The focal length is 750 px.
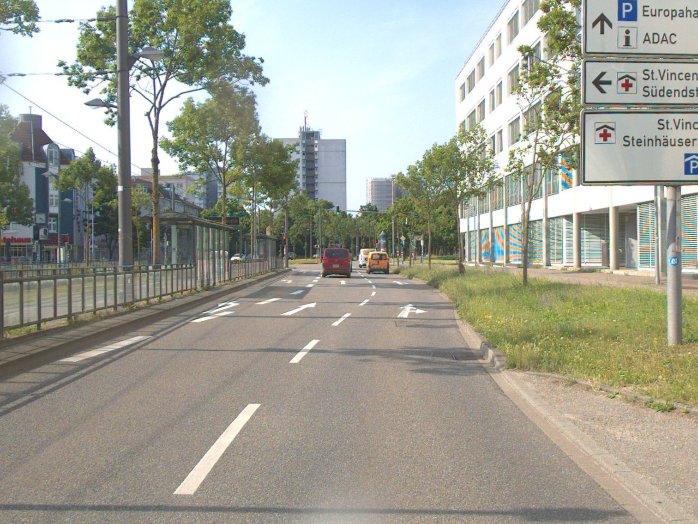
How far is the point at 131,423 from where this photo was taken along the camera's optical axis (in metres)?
6.79

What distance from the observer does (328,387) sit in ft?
28.7

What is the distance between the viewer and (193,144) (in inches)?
1415

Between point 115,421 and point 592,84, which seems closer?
point 115,421

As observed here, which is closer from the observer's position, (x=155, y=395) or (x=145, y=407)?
(x=145, y=407)

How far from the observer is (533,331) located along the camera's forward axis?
1188 cm

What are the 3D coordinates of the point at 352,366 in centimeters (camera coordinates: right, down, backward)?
(5, 139, -1045)

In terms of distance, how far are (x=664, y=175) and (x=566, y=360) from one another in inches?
110

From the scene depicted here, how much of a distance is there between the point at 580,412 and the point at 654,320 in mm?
5559

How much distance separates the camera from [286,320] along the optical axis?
1725 centimetres

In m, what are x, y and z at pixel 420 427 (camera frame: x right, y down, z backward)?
(0.66, 1.45, -6.87)

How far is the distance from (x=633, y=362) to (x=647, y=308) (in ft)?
15.9

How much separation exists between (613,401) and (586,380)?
101cm

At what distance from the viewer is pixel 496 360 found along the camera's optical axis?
11169 millimetres

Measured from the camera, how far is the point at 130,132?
60.0 feet

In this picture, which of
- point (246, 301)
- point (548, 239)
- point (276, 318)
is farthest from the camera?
point (548, 239)

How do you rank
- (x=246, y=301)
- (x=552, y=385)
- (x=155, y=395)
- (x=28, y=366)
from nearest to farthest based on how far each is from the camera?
(x=155, y=395)
(x=552, y=385)
(x=28, y=366)
(x=246, y=301)

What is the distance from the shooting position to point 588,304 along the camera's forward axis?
1624 cm

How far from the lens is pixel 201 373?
384 inches

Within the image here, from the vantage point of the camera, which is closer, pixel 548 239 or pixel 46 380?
pixel 46 380

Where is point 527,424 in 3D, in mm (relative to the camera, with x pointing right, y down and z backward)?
(1685, 1460, -7001)

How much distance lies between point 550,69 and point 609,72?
10.3 feet

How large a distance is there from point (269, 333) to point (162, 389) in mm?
5902
